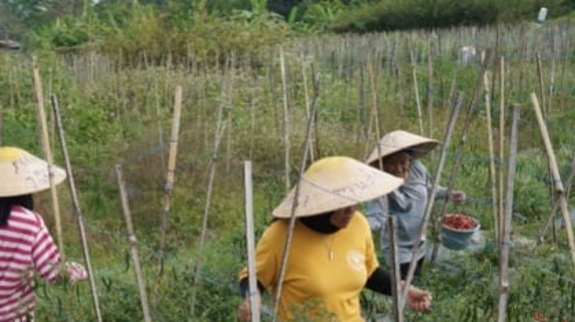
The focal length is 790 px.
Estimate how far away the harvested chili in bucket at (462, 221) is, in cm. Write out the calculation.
Edges: (440, 221), (478, 223)
True span ≈ 18.4 cm
Apparent span = √((478 − 440)² + (223 − 221)²) = 38 px
Distance = focal length × true span ÷ apparent span = 790 × 18.4 ÷ 38 = 382.5 cm
